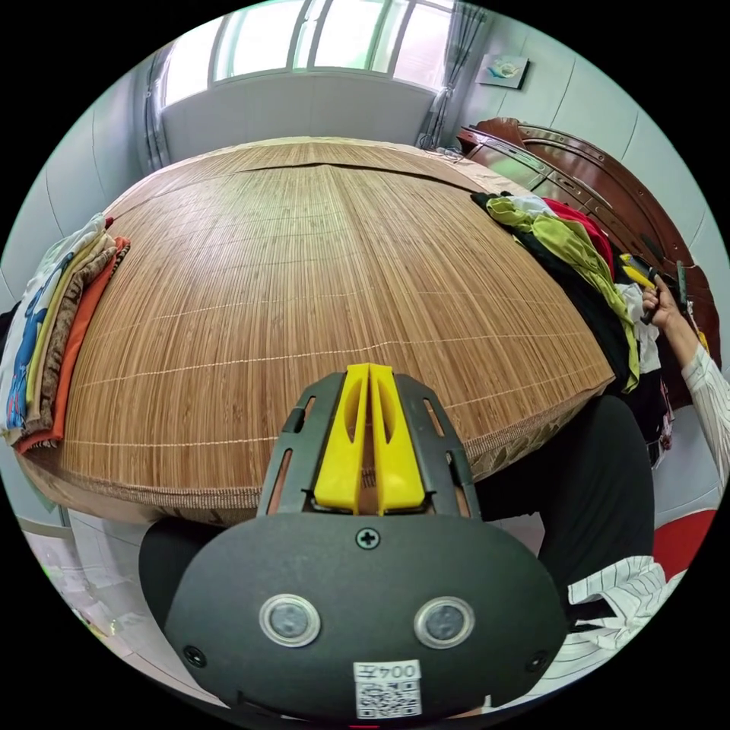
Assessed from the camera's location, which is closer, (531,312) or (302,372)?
(302,372)

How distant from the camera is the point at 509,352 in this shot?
25.2 centimetres

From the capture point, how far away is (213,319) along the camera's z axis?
20.2cm

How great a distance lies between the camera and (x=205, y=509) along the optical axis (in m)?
0.12

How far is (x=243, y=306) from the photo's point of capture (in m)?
0.22

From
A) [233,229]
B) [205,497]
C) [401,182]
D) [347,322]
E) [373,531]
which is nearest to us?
[373,531]

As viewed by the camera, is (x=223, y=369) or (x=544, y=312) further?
(x=544, y=312)

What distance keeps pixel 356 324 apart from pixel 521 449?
10.67 inches

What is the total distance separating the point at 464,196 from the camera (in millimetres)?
580

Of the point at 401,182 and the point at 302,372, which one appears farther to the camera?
the point at 401,182

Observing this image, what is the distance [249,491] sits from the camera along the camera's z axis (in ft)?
0.45

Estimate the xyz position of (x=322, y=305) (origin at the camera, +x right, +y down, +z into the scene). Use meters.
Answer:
(-0.051, -0.076, 0.234)

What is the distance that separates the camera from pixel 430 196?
496mm

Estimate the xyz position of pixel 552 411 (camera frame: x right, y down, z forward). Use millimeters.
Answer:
(254, 54, 226)

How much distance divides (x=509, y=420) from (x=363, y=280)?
24.4 cm

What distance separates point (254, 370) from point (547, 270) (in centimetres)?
70.9

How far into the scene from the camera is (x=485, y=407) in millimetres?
208

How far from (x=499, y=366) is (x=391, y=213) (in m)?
0.38

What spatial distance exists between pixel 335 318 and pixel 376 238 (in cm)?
19.7

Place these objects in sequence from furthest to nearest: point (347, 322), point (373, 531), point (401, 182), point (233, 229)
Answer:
point (401, 182) > point (233, 229) > point (347, 322) > point (373, 531)

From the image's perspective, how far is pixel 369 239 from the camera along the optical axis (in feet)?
1.03

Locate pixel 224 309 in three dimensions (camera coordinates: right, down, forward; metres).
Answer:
(-0.168, -0.073, 0.211)

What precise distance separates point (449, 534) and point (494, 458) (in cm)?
21.3
